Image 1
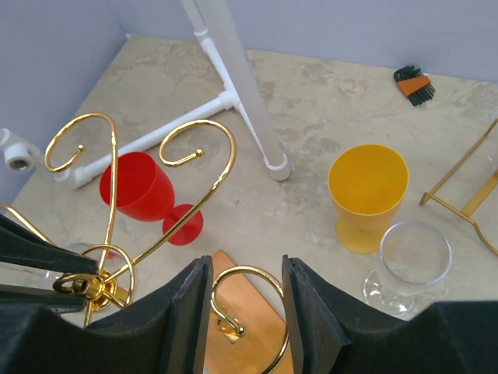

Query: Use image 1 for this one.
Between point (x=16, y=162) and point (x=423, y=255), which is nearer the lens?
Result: Point (x=423, y=255).
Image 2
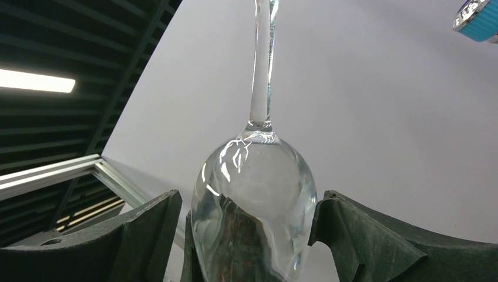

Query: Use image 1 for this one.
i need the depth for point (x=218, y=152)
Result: 62.3 centimetres.
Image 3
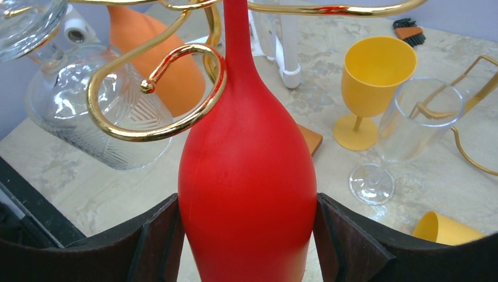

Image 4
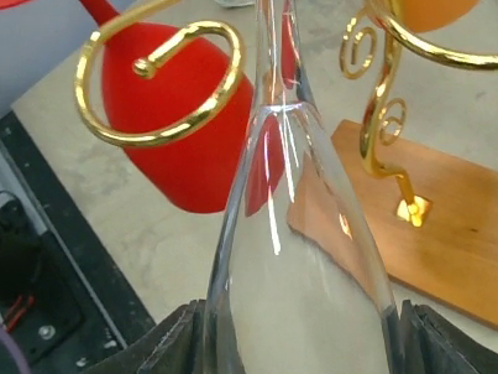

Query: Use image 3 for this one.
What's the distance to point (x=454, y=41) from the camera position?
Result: 50.4 centimetres.
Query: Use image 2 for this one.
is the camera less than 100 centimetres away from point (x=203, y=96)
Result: Yes.
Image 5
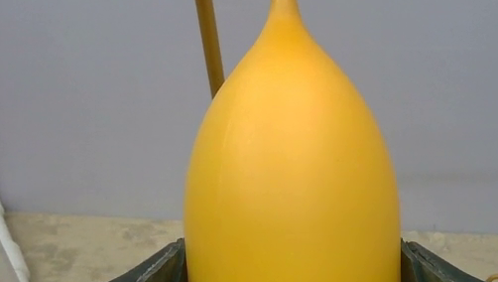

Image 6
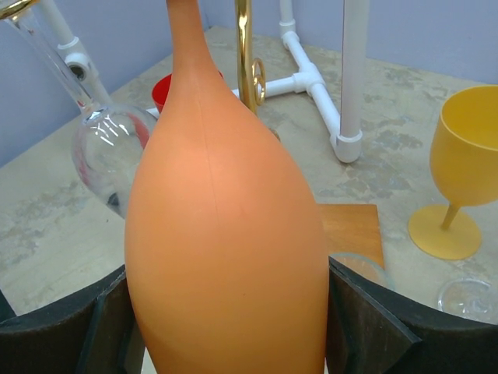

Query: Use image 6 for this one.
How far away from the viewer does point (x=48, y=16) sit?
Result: 45.8 centimetres.
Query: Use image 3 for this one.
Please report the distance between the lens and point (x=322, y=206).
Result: 11.8 centimetres.
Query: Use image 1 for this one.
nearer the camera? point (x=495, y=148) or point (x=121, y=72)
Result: Point (x=495, y=148).
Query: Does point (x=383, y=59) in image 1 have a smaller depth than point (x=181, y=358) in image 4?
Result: No.
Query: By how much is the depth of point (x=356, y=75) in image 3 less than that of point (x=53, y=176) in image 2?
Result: 19.7 centimetres.
